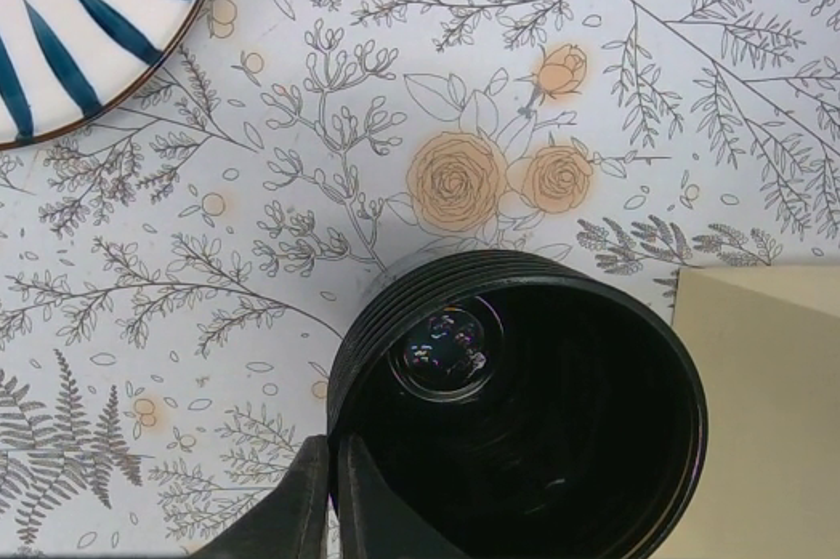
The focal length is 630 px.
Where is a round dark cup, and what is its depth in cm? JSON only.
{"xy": [516, 394], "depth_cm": 22.4}
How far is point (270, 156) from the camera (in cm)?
24.5
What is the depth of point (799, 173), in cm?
25.4
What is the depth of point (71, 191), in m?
0.247
